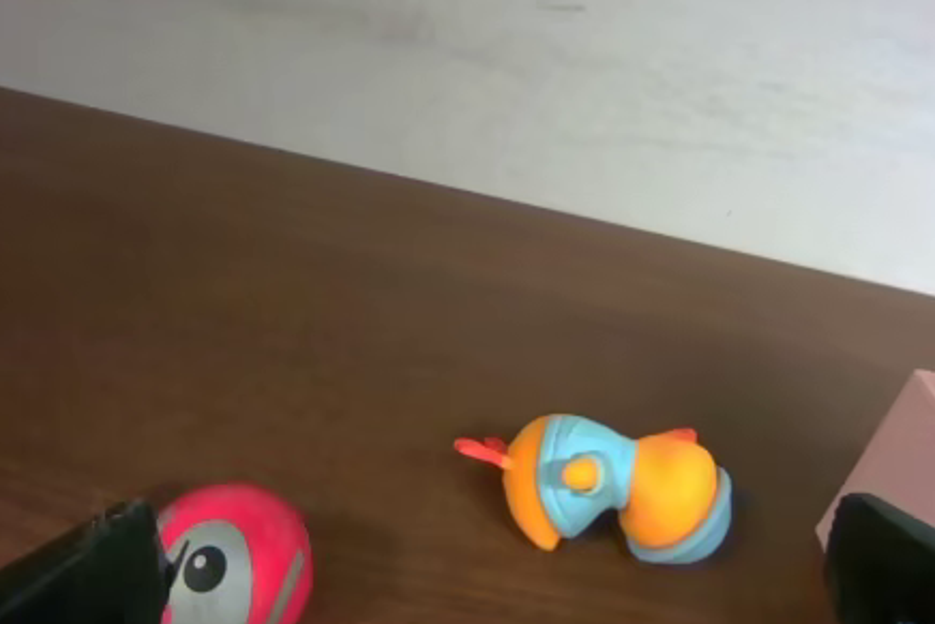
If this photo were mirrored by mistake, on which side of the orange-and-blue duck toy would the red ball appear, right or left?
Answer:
Right
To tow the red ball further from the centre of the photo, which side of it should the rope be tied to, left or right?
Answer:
Left
